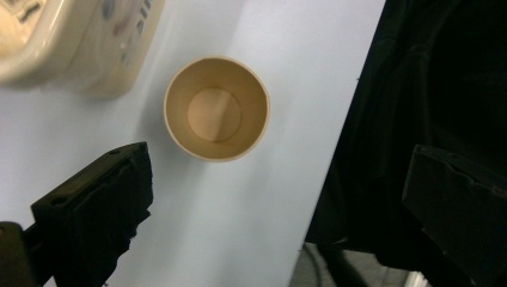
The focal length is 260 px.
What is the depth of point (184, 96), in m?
0.22
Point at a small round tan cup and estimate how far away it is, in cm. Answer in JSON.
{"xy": [217, 98], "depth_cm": 25.6}
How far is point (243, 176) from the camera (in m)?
0.27
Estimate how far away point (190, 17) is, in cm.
24.9
